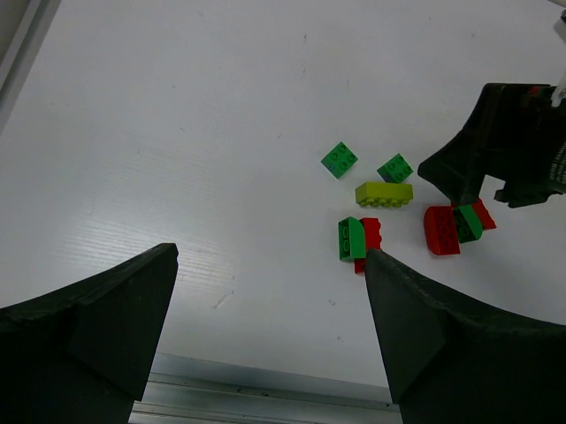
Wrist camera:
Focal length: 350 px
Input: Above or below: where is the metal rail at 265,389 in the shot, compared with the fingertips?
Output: below
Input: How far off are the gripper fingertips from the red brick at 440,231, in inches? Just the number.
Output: 13.9
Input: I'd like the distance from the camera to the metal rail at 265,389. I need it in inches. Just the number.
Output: 14.5
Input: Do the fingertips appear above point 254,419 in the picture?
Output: yes
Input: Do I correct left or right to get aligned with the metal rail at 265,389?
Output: left
